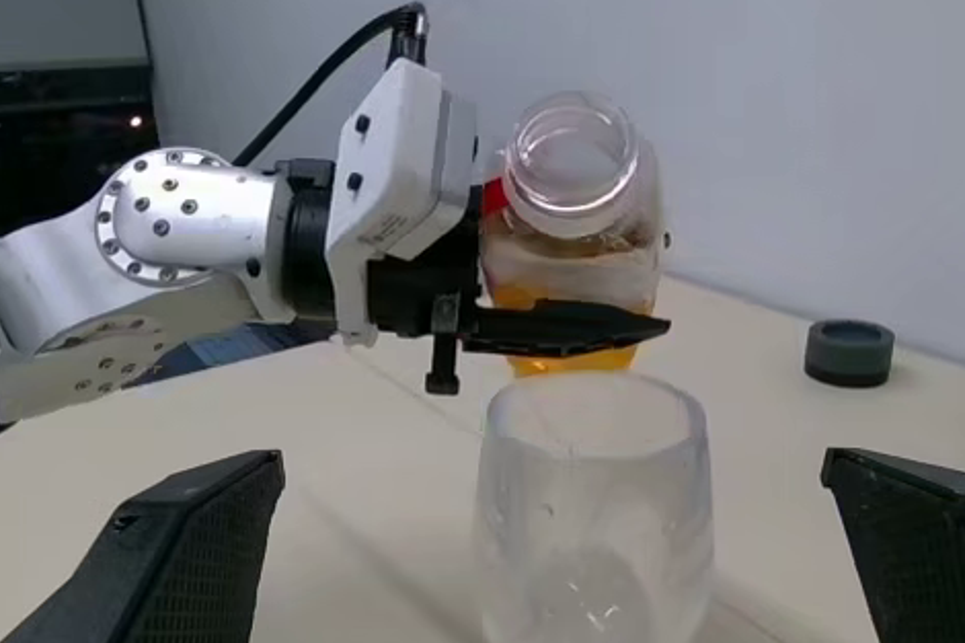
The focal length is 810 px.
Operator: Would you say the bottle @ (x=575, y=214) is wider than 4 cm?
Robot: Yes.
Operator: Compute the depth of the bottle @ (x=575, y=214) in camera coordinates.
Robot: About 25.8 cm.
